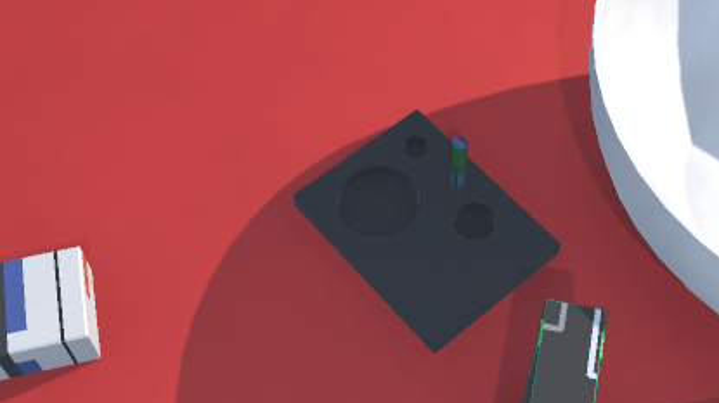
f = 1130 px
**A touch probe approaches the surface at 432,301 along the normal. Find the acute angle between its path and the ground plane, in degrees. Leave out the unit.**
90

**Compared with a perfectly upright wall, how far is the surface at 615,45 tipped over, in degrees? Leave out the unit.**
23

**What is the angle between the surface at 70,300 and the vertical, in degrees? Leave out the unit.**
90

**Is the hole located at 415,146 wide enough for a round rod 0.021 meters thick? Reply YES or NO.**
NO.

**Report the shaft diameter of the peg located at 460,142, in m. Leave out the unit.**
0.006

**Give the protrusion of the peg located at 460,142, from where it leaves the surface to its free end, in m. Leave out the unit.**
0.028

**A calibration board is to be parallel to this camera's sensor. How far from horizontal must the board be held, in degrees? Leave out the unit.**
31

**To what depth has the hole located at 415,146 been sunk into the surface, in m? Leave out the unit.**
0.006

